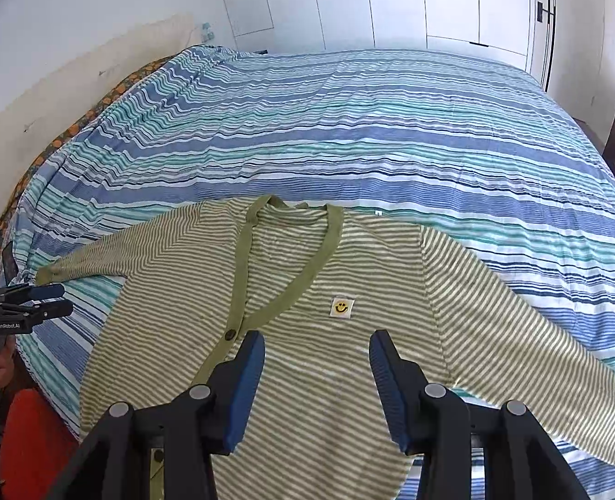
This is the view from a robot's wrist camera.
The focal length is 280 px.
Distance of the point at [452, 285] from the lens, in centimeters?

About 28.8 centimeters.

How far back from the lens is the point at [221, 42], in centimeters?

Approximately 180.3 centimeters.

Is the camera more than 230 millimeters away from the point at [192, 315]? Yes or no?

yes

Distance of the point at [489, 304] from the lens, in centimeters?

Approximately 26.1 centimeters.

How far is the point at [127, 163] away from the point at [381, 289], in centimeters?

That's roughly 85.0 centimeters.

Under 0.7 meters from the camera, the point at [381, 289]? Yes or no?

yes

